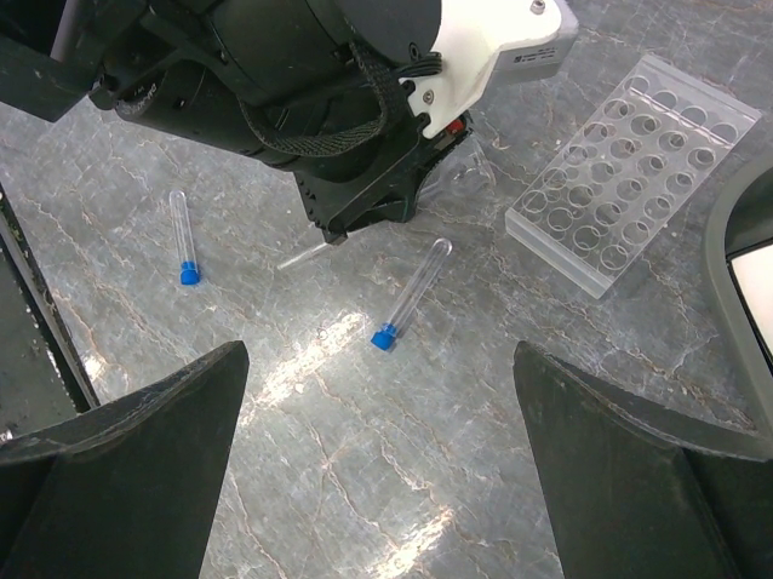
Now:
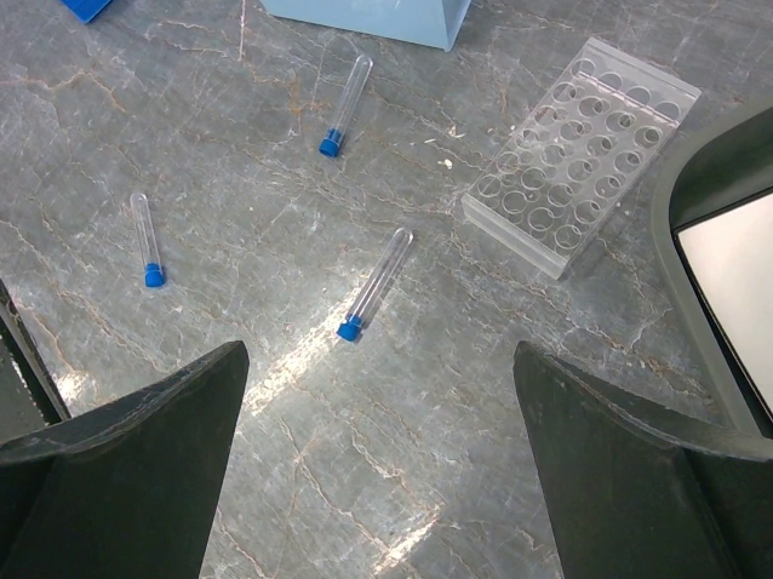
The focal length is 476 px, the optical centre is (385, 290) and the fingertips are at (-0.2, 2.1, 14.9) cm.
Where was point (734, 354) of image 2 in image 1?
out of view
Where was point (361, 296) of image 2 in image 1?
[397, 305]
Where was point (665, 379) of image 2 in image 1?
[708, 408]
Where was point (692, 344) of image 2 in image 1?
[740, 374]
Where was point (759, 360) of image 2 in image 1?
out of view
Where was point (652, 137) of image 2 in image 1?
[704, 158]
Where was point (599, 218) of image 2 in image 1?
[646, 239]
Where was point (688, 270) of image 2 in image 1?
[742, 298]
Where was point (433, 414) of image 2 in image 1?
[465, 429]
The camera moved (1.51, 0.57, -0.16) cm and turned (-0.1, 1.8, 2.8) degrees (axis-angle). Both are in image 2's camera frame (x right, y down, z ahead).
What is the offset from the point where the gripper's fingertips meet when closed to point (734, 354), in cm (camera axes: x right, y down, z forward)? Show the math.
Same point in image 1: out of view, so can't triangulate
Depth ≈ 24.5 cm
Right of the camera ≈ 18.2 cm
Down from the camera ≈ 3.3 cm
Offset = (right, down, depth) - fingertips = (18.2, 3.3, 24.5) - (-0.2, 2.1, 14.9) = (18.4, 1.2, 9.6) cm
If I closed now, would that point be between the fingertips? no
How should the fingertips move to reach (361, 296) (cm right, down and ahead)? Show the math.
Same point in image 1: (397, 305)
Lens distortion: small
Corrected for the turn = (397, 305) rotated by (0.1, -1.8, -2.8) degrees = (383, 304)
Shift in x = 383 - 361 = 22 px
Pixels from centre = 383 - 385 = -2 px
Depth = (focal length × move right - pixels from centre × move ahead) / shift = (476 × 1.51 - (-2) × (-0.16)) / 22 = (718.76 - 0.32) / 22 = 718.44 / 22 = 32.7 cm
Right of the camera = (x - centre x) × depth / focal length = (361 - 385) × 32.7 / 476 = -1.6 cm
Down from the camera = (y - centre y) × depth / focal length = (296 - 290) × 32.7 / 476 = 0.4 cm
Offset = (right, down, depth) - fingertips = (-1.6, 0.4, 32.7) - (-0.2, 2.1, 14.9) = (-1.4, -1.7, 17.8) cm
If I closed now, would that point be between the fingertips? no
